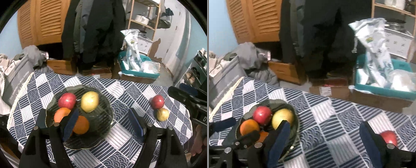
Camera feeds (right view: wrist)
I want to know how far the spot at (340, 42) is from the camera. I need it in centimetres. Number only.
58.3
How far away from the viewer does the spot at (285, 68) sit? I need it in centimetres. Number only.
93.7
Under 10 cm from the camera, the loose red apple near (389, 137)? Reply YES or NO.
NO
From where this photo was taken, how far away is the spot at (401, 54)? I need it in centimetres. Number only.
54.9
Between the spot at (244, 85) and the spot at (347, 108), which is nearer the lens?
spot at (347, 108)
Tell me the distance from the camera to the spot at (299, 102). I need it in centimetres. Number only.
41.6
How far from the camera would you say the spot at (336, 106) is? I need it in centimetres. Number only.
36.6
